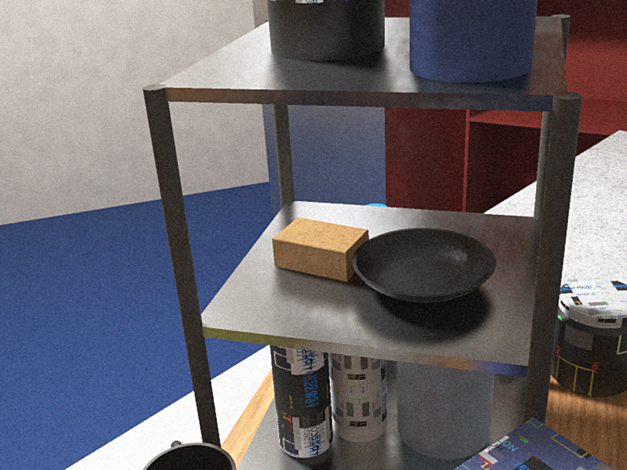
Find the distance between the surface at (432, 71) and the box at (318, 247). [centimeters] Number only. 20.4
Find the distance between the jar at (592, 337) and the bowl at (424, 264). [centimeters] Number only. 22.2
Find the distance between the can at (302, 400) and the surface at (472, 448). [centimeters] Number only. 17.0
Find the distance between the surface at (182, 386) and the surface at (591, 23). [centimeters] Number only. 132.7
Find the distance between the surface at (444, 238) and the surface at (164, 155). [centimeters] Number only. 26.4
What's the distance from my viewpoint to the jar at (592, 337) in centimeters? Number only. 71.3
What depth does the camera see the surface at (472, 448) at in centimeters? Number only. 67.1
